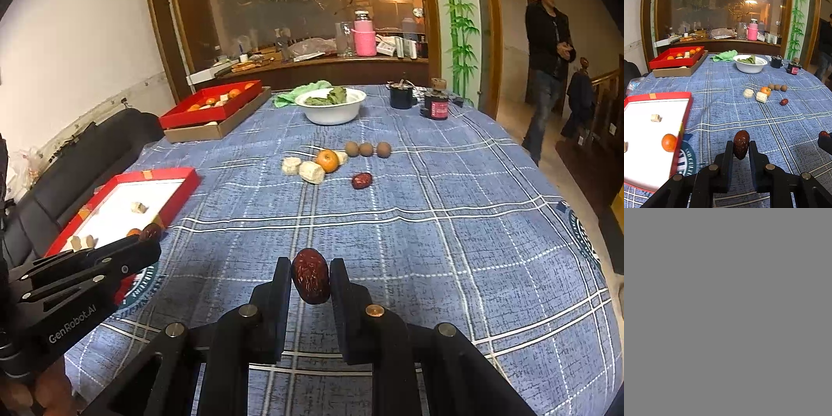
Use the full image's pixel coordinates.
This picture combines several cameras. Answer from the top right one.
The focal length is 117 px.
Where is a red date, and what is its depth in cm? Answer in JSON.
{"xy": [741, 145], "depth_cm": 11.6}
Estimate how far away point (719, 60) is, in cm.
58.6
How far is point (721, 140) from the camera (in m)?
0.226
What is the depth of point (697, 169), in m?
0.179
